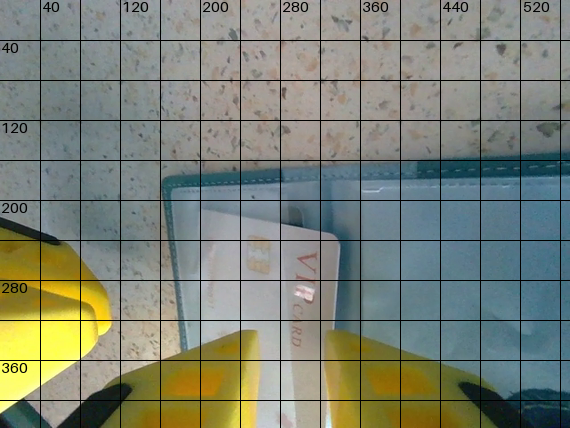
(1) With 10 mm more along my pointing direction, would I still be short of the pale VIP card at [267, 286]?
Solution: Yes.
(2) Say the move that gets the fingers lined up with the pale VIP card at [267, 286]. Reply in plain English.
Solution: Go 8 mm left and 1 mm up.
